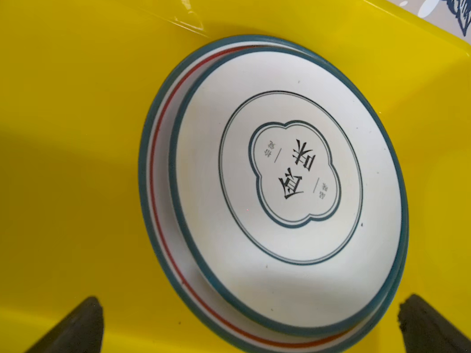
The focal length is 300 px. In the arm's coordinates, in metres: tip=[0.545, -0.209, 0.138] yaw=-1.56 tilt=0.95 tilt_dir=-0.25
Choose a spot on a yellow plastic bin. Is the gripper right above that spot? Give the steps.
Yellow plastic bin: at (21, 1)
Going straight down, the gripper lands at: (204, 305)
Offset right in the image ~ -0.138 m
Offset up in the image ~ 0.192 m
Image right, in the arm's axes = (cos(yaw), sin(yaw)) = (cos(-1.56), sin(-1.56)) = (0.011, -1.000)
Image up, in the arm's axes = (-sin(yaw), cos(yaw)) = (1.000, 0.011)
Move = offset right * image right + offset up * image up = -0.138 * (0.011, -1.000) + 0.192 * (1.000, 0.011) = (0.190, 0.140) m
Goal = tip + move = (0.545, -0.209) + (0.190, 0.140) = (0.735, -0.069) m
Distance to move = sqrt(0.190**2 + 0.140**2) = 0.236 m
Lined up (within 0.02 m)? 0.236 >= 0.02, so no
